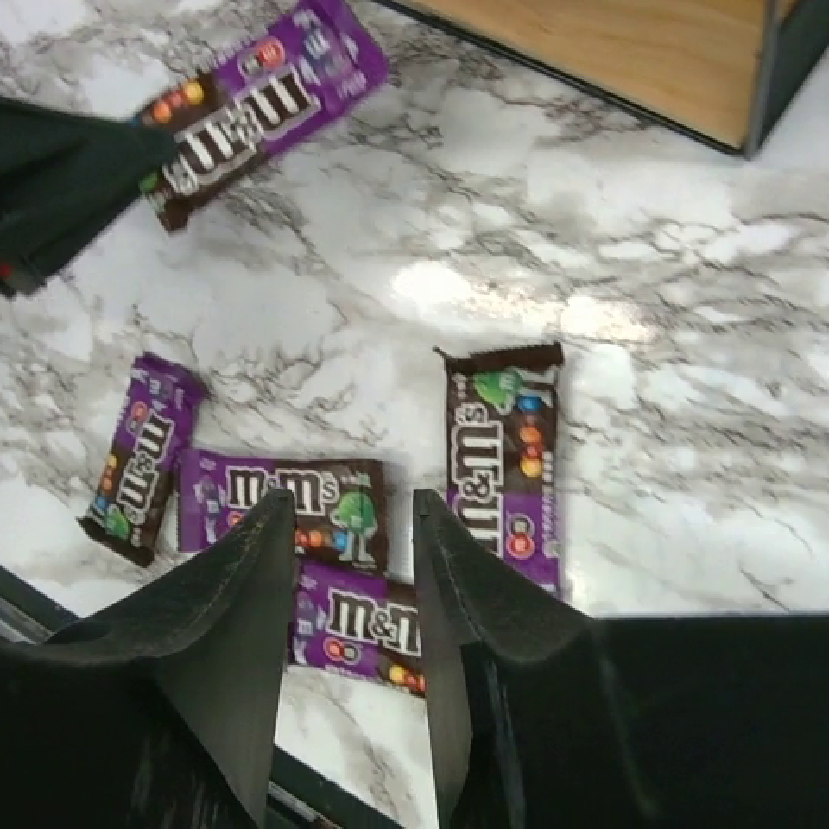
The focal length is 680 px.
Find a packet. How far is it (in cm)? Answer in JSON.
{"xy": [292, 78], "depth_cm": 28.1}
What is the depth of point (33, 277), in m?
0.285
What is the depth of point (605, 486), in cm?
31.3
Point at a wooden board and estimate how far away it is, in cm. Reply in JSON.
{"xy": [679, 59], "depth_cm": 28.1}
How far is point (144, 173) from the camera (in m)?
0.276
